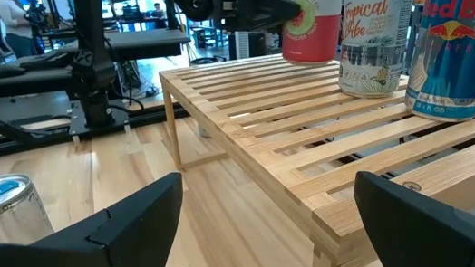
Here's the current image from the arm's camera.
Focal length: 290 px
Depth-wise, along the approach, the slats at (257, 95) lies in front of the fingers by 204 mm.
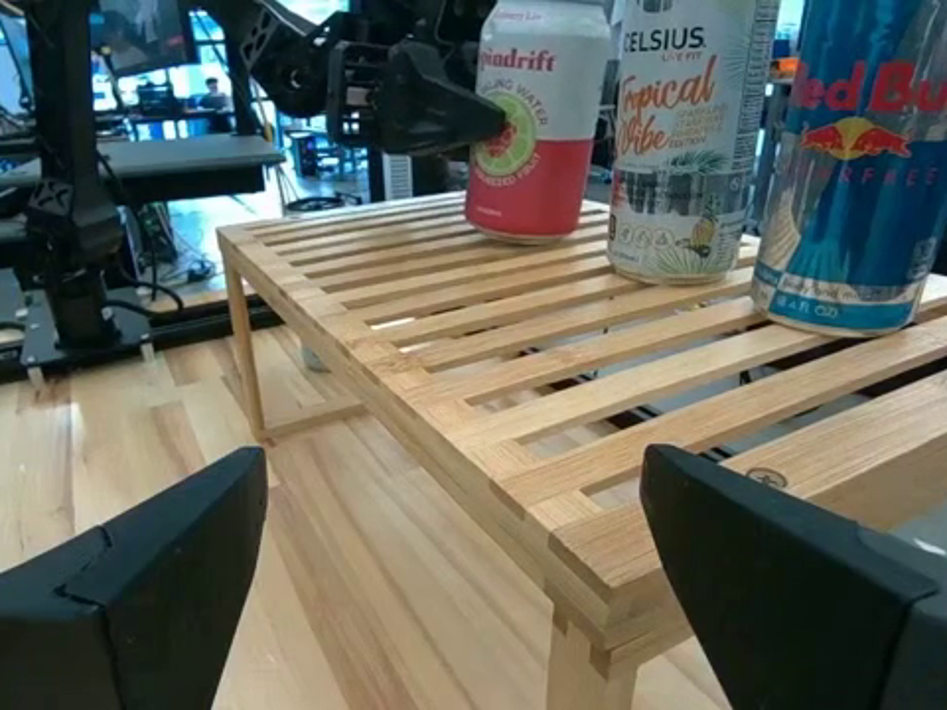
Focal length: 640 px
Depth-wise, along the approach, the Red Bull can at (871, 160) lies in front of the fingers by 109 mm.
